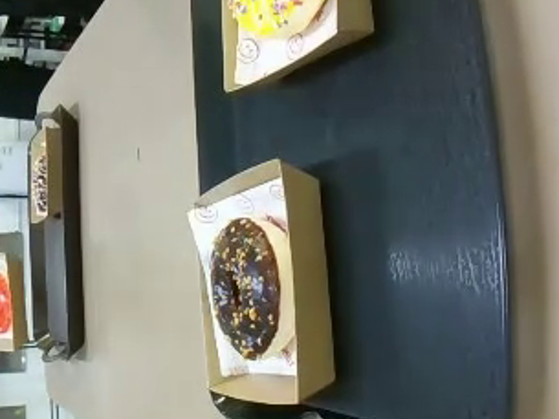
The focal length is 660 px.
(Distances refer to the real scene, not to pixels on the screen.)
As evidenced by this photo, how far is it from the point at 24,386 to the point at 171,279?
4.056 metres

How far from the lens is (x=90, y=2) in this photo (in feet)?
8.285

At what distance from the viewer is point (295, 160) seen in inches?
17.33

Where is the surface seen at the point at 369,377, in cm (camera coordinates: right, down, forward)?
(5.3, 9.5, 37.1)

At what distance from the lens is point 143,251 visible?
702 millimetres

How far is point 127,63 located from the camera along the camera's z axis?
75.2 cm

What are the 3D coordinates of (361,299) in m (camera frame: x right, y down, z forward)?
(0.048, 0.051, 0.381)

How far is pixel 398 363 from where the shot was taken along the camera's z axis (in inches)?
13.84

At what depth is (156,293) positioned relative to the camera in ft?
2.185

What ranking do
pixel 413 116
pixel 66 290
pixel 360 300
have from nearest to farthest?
pixel 413 116
pixel 360 300
pixel 66 290

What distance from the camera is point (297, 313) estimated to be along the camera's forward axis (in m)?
0.384

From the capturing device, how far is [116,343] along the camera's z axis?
30.55 inches

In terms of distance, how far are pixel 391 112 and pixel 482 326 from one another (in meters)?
0.127

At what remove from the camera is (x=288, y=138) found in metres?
0.447

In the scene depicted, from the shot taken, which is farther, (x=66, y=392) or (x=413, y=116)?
(x=66, y=392)

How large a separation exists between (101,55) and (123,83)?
0.347 ft

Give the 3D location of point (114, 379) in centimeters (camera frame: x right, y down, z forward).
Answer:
(-20.2, 21.1, 78.5)

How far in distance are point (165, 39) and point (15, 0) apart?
1974 mm

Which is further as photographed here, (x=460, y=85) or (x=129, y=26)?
(x=129, y=26)

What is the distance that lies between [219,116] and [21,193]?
408.1 cm

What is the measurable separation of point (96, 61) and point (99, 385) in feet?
1.434

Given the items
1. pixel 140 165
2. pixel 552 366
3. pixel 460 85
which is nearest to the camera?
pixel 552 366
